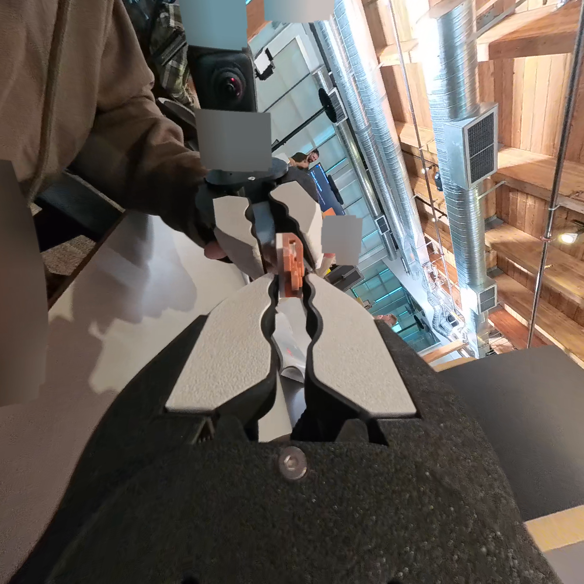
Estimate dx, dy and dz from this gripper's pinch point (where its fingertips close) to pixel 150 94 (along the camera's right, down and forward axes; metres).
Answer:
(-0.167, -0.225, 0.146)

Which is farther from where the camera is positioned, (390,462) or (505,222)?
(505,222)

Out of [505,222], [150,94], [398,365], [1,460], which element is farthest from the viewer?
[505,222]

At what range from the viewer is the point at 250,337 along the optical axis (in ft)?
0.28

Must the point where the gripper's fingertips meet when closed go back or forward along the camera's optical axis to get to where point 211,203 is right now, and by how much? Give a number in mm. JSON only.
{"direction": "forward", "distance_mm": 40}

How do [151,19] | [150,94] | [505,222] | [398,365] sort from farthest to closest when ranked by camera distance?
[505,222] → [151,19] → [150,94] → [398,365]

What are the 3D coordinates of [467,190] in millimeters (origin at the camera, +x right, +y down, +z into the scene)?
(2018, -1164, 2820)

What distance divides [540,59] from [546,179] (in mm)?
1047

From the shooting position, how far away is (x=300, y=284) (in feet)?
0.40

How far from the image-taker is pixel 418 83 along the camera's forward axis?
3.75 meters

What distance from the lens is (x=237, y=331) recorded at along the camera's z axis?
88 mm

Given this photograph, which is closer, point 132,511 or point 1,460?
point 132,511

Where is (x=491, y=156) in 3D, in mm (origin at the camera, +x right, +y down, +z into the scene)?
(2010, -1367, 2467)

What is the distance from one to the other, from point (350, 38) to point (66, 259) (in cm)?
485.4

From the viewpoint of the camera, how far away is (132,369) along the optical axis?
0.21 metres

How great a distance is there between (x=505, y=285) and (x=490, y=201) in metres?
1.66

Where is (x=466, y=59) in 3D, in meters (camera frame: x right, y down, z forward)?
(1.433, -1.910, 2.012)

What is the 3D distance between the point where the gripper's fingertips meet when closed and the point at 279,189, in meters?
0.09

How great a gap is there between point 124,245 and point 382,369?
310 millimetres

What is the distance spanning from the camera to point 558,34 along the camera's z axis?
168.1 centimetres

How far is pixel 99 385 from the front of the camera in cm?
18.1

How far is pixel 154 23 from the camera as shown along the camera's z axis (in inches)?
54.11

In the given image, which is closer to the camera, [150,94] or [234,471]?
[234,471]

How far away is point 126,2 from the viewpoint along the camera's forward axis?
1.31m

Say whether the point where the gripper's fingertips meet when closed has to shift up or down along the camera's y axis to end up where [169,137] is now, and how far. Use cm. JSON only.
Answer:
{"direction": "up", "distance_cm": 17.2}

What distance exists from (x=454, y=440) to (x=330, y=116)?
3.82m

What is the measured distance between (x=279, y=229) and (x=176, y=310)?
0.600ft
